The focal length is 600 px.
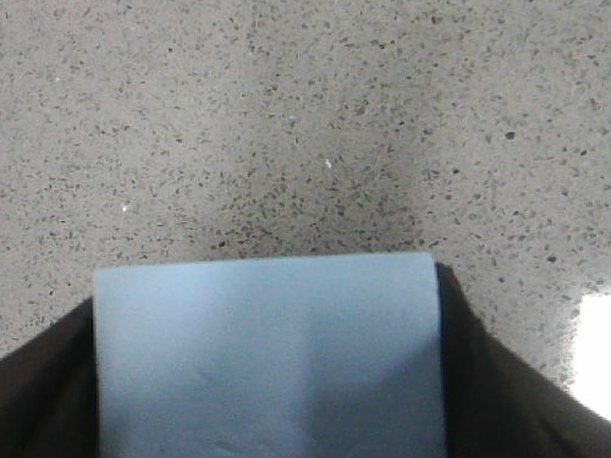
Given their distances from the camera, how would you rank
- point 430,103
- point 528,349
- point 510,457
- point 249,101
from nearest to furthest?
point 510,457
point 528,349
point 430,103
point 249,101

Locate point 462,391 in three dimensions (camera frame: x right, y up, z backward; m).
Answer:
(0.024, -0.025, -0.095)

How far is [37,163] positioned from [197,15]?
102mm

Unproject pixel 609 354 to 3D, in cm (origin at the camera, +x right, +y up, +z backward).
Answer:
(9.8, -4.1, -20.2)

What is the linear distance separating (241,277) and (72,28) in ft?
0.788

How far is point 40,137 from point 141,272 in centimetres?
21.2

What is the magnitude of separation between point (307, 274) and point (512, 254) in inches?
5.36

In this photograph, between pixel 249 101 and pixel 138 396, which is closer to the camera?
pixel 138 396

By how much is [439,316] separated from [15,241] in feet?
0.757

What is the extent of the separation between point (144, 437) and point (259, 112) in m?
0.177

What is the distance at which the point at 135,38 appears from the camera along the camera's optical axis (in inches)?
10.94

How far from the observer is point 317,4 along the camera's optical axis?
256mm

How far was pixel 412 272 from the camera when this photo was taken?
0.102 meters

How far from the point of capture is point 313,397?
9.8cm

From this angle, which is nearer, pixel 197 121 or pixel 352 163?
pixel 352 163

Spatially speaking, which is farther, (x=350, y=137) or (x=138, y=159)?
(x=138, y=159)

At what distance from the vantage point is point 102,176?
26.7cm

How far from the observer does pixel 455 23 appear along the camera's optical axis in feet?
0.781

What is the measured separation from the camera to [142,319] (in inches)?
3.88

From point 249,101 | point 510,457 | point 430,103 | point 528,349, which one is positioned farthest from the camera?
point 249,101

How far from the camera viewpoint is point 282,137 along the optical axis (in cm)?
24.8

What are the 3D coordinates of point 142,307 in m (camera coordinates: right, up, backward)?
(-0.027, -0.013, -0.099)

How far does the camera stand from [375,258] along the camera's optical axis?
4.00 inches
